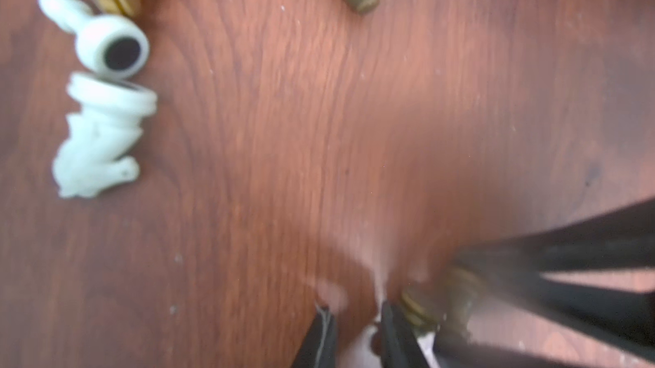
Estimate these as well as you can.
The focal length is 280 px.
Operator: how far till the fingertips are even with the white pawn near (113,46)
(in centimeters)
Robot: ~1.3 cm
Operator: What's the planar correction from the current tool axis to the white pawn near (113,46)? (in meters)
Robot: Left: 0.065 m, up: 0.079 m
